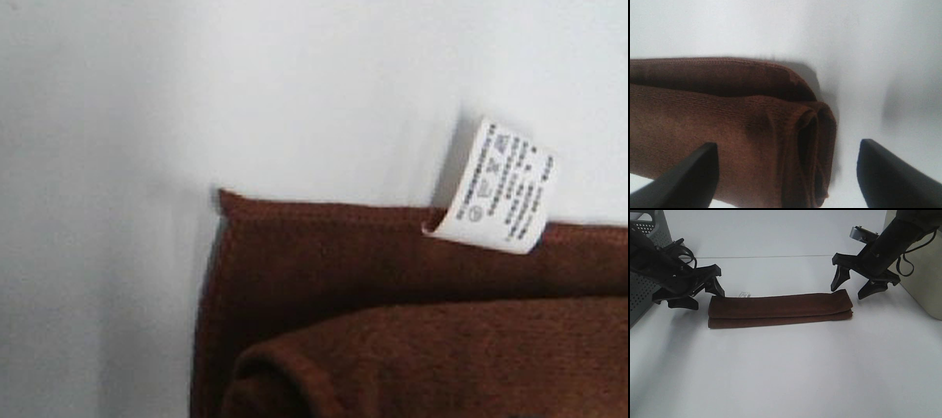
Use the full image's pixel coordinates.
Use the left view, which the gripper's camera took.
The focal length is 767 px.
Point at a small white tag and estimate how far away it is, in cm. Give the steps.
Pixel: (496, 185)
Edge pixels: (475, 245), (530, 137)
Apparent size = sqrt((530 - 475)**2 + (245 - 137)**2) = 121 px
Actual size ~ 2.9 cm
Depth = focal length * actual size / apparent size = 767 * 2.9 / 121 = 18.4 cm
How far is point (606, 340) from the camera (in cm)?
17.8
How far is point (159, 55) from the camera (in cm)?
15.7
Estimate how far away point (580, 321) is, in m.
0.179
